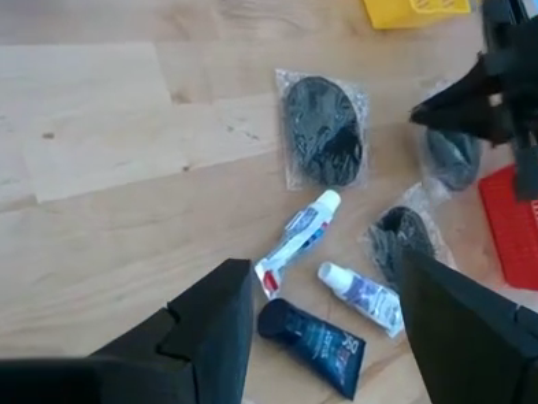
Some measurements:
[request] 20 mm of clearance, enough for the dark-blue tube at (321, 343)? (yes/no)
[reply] no
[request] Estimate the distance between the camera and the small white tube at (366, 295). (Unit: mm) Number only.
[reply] 342
